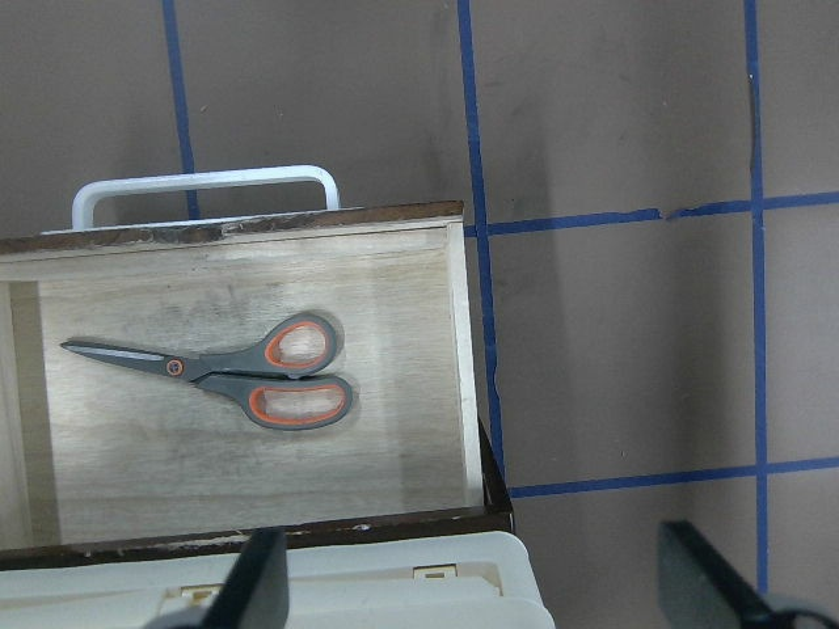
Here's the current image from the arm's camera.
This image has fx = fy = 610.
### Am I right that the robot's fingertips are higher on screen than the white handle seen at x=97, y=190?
No.

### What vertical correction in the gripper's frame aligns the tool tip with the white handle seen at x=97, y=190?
116 mm up.

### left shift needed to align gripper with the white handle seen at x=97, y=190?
Yes.

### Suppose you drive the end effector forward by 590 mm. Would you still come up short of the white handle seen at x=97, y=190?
No.

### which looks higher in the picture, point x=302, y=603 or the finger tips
The finger tips.

